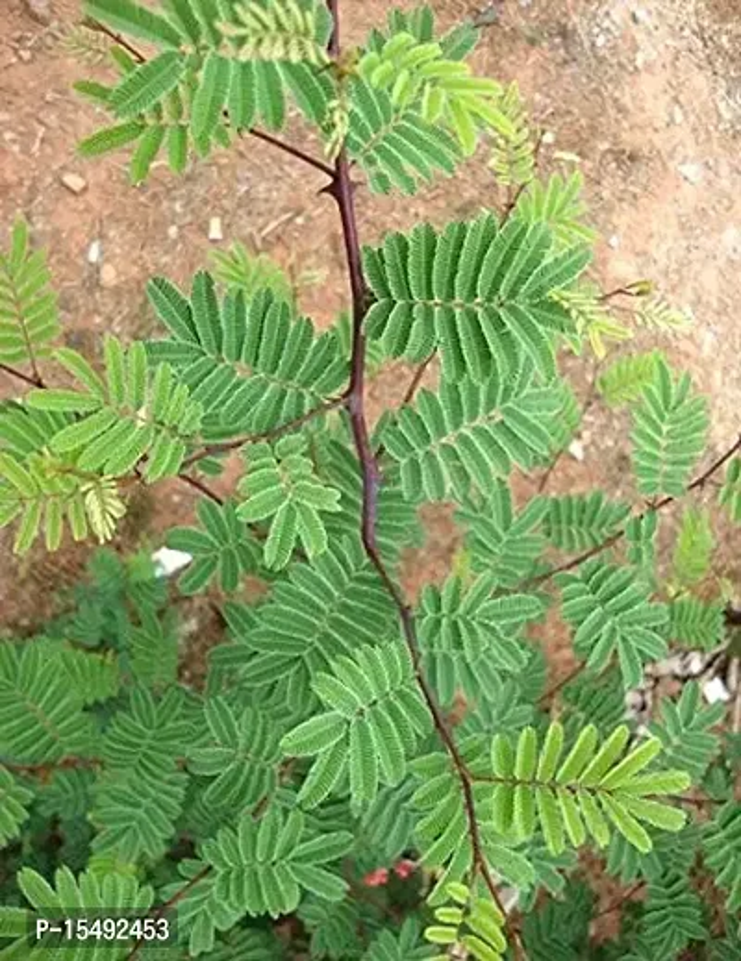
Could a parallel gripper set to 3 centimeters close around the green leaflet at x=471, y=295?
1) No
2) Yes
1

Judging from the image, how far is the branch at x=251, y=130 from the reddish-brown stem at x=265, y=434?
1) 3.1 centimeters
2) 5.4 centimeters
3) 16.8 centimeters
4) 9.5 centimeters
3

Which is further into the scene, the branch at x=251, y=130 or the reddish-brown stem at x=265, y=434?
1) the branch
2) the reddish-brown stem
2

